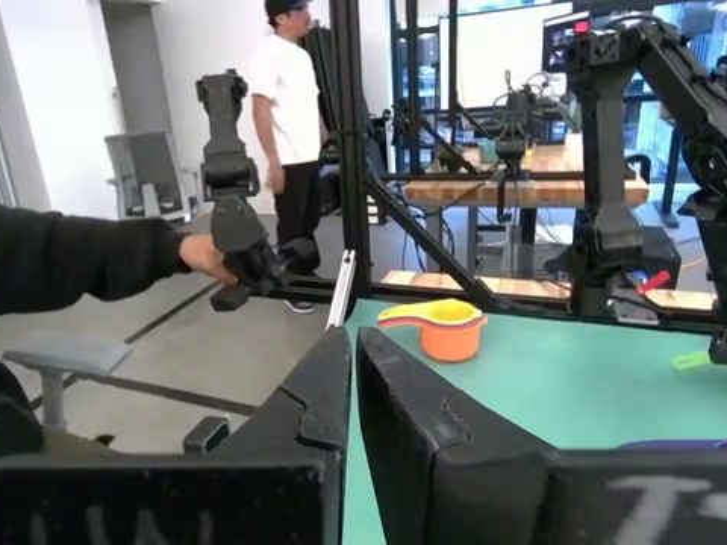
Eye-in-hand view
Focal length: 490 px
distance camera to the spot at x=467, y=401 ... 0.07 m
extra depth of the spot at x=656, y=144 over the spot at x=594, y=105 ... 3.19 m
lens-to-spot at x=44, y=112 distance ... 3.38 m
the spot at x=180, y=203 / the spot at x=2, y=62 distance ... 1.56 m
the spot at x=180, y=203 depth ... 3.42 m
